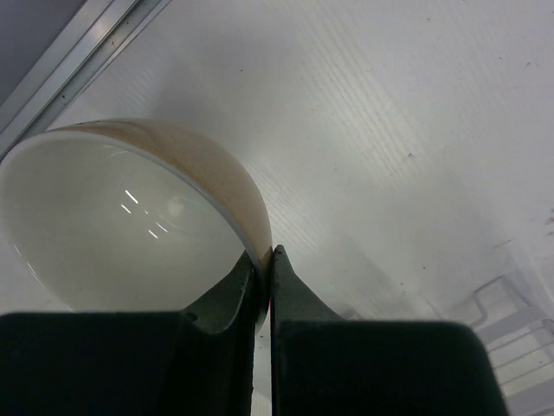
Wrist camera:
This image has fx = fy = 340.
Input: Which of the table located at column 389, row 104 and point column 45, row 210 is at the greater distance from the camera?
Output: the table located at column 389, row 104
Input: Can you tell me which is farther away, point column 354, row 178 or point column 475, row 365?
Output: point column 354, row 178
Input: Which one is deeper in the image, the cream bowl located at column 112, row 225 or point column 311, row 101?
Output: point column 311, row 101
Input: distance from camera to point column 518, row 219? Roughly is fine.
Output: 276 mm
Input: Determine the distance from point column 45, row 210 to the cream bowl located at column 112, row 225. Roughly is fine.
Output: 29 mm
Input: Where along the depth axis is point column 457, row 177, counting from the camera? Roughly is fine.
Output: 256 mm
Input: Checking: how far is point column 527, row 189 from my camera right now? Roughly is fine.
Output: 262 mm
Input: What is the direct line distance between point column 457, row 177 and the table located at column 389, row 104? Roughly is fine.
Output: 81 mm
